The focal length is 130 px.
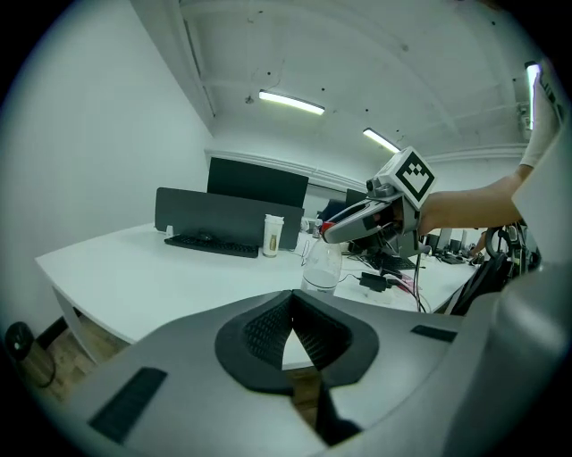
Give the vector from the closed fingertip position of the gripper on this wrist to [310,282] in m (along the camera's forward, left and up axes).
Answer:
(0.105, -0.028, -0.043)

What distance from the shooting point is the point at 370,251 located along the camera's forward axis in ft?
2.828

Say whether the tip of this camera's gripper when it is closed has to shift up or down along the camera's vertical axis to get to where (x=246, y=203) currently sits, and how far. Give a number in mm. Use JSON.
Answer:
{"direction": "up", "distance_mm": 162}

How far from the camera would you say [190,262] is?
1.379 ft

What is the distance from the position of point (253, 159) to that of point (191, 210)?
9.370 ft

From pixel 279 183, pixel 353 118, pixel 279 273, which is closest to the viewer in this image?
pixel 279 273

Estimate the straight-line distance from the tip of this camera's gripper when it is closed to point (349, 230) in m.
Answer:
0.119

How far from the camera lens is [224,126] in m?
2.867

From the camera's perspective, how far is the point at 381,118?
229.6cm

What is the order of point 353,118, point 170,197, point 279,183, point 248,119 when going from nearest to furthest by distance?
point 170,197 < point 279,183 < point 353,118 < point 248,119

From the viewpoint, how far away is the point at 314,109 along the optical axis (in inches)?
79.32

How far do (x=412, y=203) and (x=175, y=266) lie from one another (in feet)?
2.030

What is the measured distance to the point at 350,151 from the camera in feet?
11.711

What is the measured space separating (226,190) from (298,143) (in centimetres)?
326.6

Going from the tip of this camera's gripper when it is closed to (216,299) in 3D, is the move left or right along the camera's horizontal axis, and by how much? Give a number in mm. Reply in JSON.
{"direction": "left", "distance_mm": 187}

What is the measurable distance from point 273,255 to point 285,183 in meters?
0.462

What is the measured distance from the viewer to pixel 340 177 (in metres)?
3.561

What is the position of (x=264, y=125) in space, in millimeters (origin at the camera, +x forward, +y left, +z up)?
(3041, 624, 2615)

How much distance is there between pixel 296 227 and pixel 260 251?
23.3 centimetres

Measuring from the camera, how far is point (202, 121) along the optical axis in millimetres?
2161

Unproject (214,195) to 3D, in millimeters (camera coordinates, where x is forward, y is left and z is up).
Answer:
(621, 375, 152)

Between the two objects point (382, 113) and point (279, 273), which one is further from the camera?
point (382, 113)

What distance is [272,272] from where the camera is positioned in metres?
0.491

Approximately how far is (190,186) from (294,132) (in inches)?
112.49

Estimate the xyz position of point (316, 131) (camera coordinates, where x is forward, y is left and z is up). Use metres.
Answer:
(3.301, -0.778, 2.620)

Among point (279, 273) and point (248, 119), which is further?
point (248, 119)

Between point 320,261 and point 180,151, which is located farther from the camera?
point 180,151
